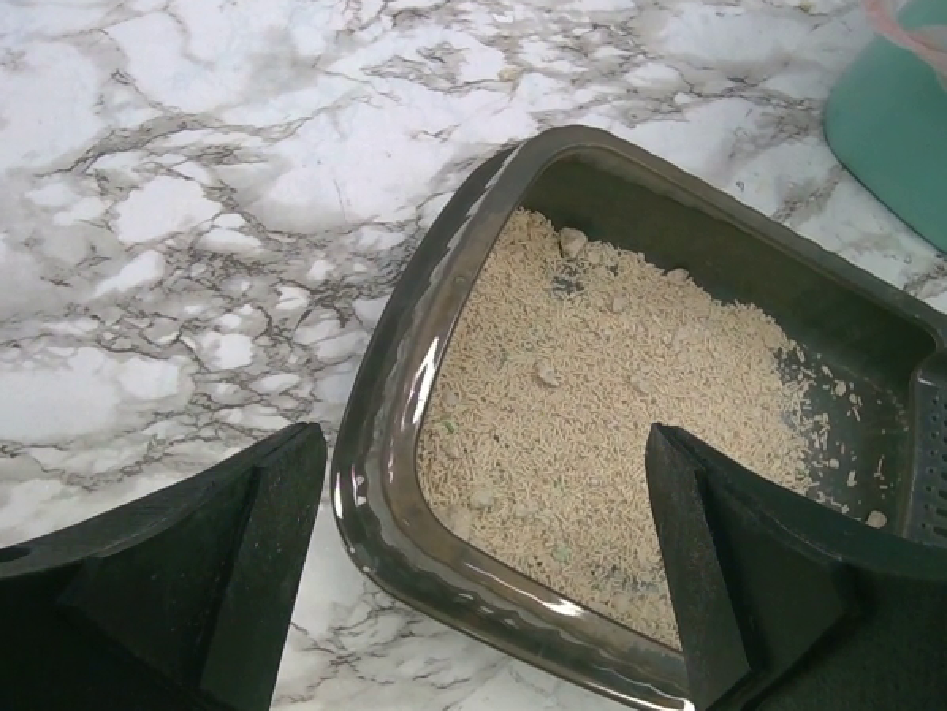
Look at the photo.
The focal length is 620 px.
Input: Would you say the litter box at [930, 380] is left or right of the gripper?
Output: right
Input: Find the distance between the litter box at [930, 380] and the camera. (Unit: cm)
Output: 34
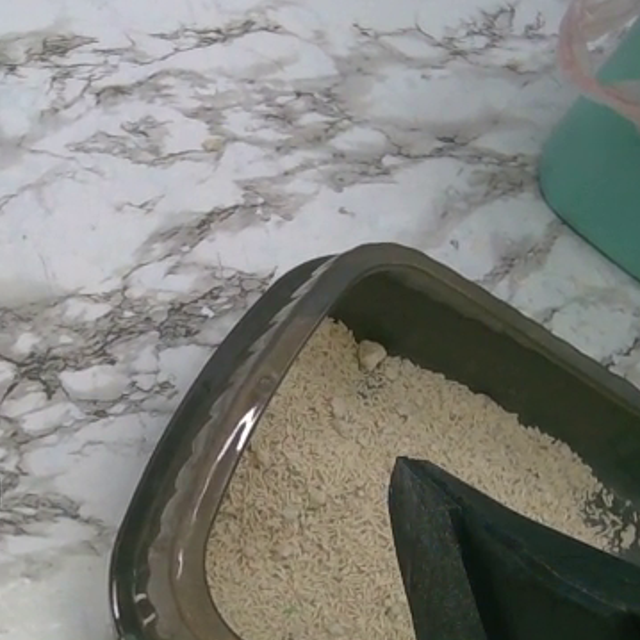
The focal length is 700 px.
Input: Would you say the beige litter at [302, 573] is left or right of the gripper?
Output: right
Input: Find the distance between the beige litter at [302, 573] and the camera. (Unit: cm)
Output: 38
